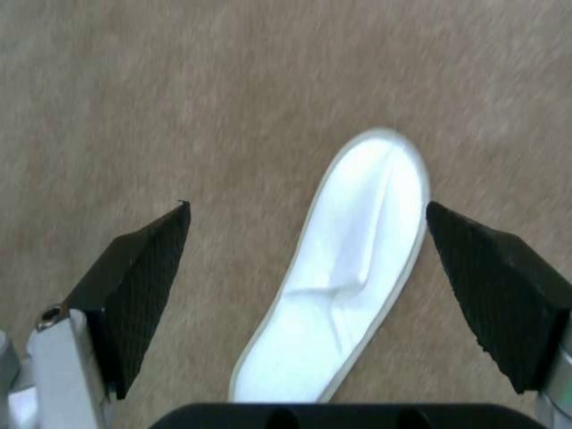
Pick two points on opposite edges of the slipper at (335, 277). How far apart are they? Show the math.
Physical span ≈ 12.3 cm
Opposite edges: (293, 257), (393, 304)
Apparent span = √((393 − 293)² + (304 − 257)²) = 110 px
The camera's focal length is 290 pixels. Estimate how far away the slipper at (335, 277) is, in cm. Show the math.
Depth = focal length × physical span / apparent span = 290 × 12.3 / 110 = 32.4 cm
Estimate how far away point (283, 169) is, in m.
0.41
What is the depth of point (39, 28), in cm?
69.1
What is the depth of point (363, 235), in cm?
33.1
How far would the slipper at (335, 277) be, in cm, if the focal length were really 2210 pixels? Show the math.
Depth = focal length × physical span / apparent span = 2210 × 12.3 / 110 = 247.1 cm
